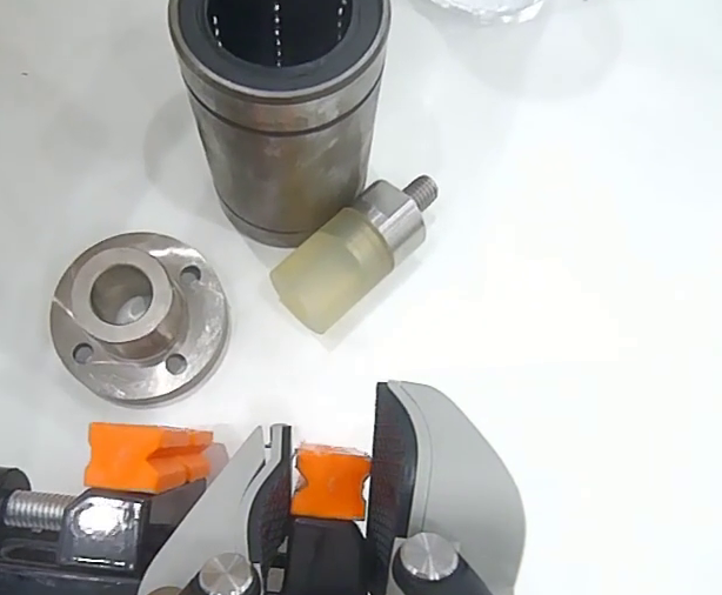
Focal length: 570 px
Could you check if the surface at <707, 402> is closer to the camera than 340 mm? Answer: Yep.
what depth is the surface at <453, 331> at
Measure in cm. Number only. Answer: 19.6
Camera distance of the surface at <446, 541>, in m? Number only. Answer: 0.079
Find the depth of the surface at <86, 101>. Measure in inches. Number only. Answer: 8.5
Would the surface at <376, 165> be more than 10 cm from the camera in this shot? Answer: Yep.
